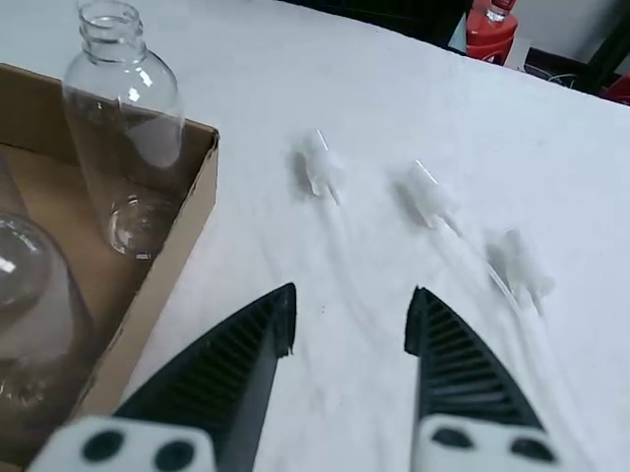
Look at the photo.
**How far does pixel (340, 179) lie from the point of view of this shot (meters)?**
about 0.282 meters

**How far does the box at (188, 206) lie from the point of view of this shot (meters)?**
about 0.196 meters

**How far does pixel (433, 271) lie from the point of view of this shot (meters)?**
about 0.257 meters

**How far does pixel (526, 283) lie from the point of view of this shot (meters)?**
about 0.257 meters

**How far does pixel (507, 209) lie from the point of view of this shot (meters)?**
about 0.300 meters

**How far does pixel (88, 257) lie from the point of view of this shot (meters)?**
about 0.219 meters

